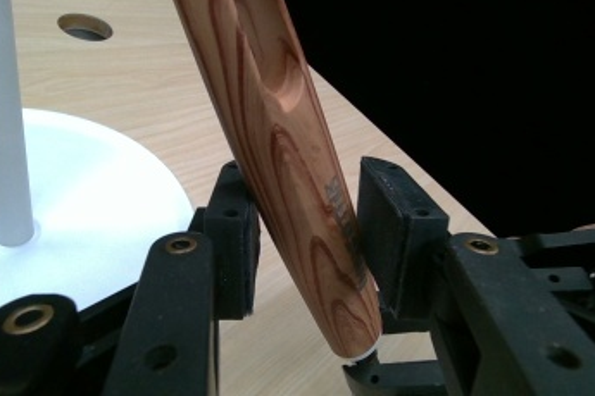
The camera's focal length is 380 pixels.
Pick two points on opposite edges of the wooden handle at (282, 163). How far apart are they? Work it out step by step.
Actual size ≈ 2.2 cm
Edges: (245, 178), (332, 145)
Size in the image = sqrt((332 - 245)^2 + (178 - 145)^2) = 93 px
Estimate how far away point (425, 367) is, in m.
0.13
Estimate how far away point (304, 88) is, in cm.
8.2
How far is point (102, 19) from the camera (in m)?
0.40
